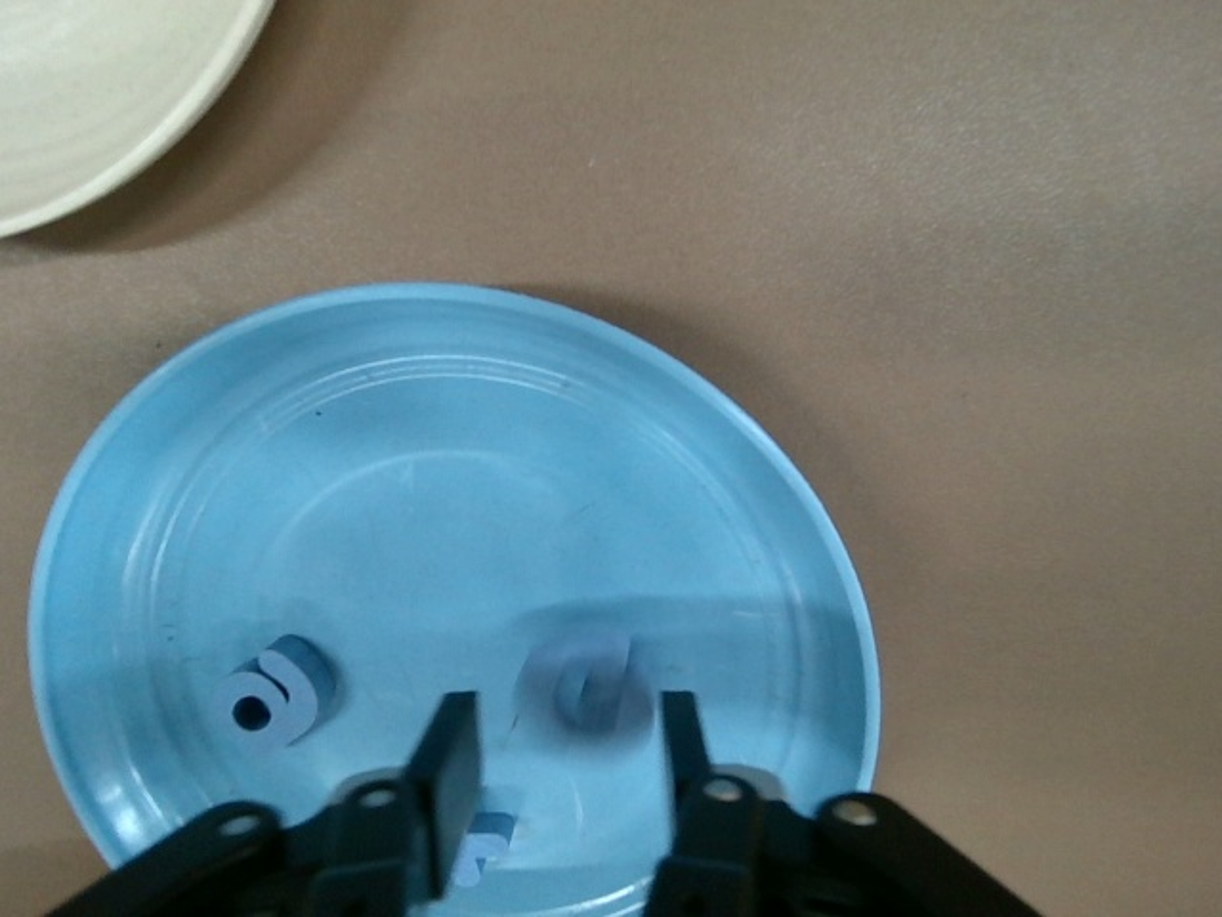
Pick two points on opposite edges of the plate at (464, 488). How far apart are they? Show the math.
Actual span ~ 18.8 cm
Edges: (33, 594), (864, 603)
Span in the image = sqrt((864 - 33)**2 + (603 - 594)**2) = 831 px
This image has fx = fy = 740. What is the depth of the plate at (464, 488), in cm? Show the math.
Depth = focal length * actual span / span in the image = 740 * 18.8 / 831 = 16.7 cm
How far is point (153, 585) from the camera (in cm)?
18.4
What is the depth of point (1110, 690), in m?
0.186
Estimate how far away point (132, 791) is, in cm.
18.9
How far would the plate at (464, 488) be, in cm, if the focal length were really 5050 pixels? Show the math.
Depth = focal length * actual span / span in the image = 5050 * 18.8 / 831 = 114.2 cm
